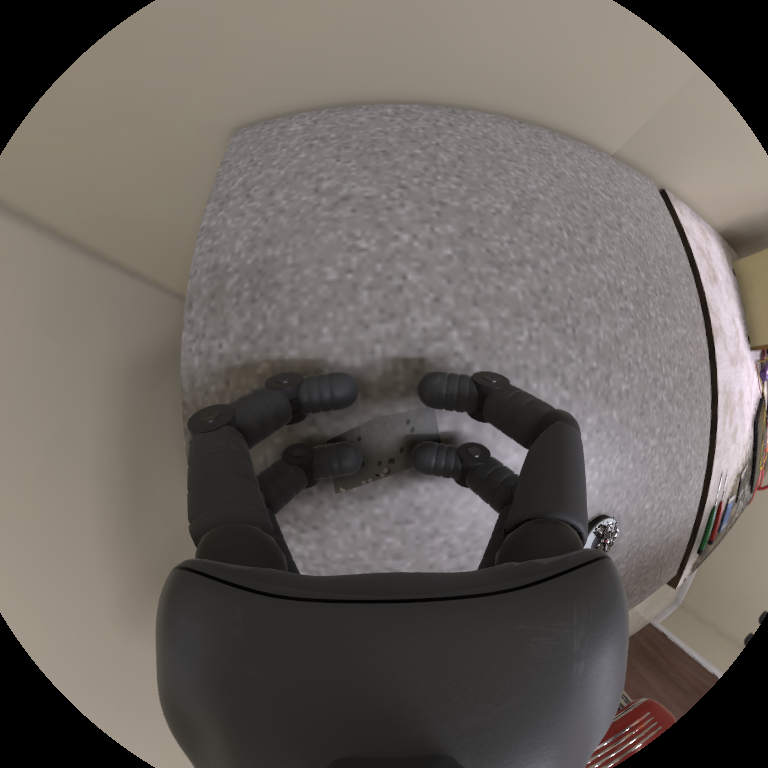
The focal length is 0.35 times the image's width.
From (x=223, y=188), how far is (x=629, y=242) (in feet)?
1.113

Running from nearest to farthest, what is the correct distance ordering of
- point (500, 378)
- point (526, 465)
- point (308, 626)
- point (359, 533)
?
point (308, 626)
point (526, 465)
point (500, 378)
point (359, 533)

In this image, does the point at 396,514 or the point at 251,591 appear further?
the point at 396,514

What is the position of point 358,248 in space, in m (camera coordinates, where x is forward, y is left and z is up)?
(0.140, 0.015, 0.077)

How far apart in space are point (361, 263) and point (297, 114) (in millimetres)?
186

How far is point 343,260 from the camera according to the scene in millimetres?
140

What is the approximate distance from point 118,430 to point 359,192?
533mm

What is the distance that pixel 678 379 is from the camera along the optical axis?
138 millimetres

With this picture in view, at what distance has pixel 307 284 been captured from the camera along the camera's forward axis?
0.139m

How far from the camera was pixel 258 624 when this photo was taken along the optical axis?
0.021 meters

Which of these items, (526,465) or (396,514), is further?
(396,514)

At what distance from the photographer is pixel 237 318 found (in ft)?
0.454

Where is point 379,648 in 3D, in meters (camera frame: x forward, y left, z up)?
(0.019, 0.000, -0.028)

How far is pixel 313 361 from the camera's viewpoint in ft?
0.452

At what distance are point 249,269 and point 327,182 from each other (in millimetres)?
78

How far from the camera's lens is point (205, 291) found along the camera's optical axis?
0.139 meters

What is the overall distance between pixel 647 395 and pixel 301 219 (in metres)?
0.278

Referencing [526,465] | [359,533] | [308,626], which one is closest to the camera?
[308,626]

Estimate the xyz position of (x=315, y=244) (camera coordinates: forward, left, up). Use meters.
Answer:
(0.140, 0.040, 0.082)

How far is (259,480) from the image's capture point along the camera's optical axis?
0.323 ft

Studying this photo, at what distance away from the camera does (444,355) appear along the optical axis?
138mm

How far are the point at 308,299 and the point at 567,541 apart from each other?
148mm

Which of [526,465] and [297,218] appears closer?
[526,465]
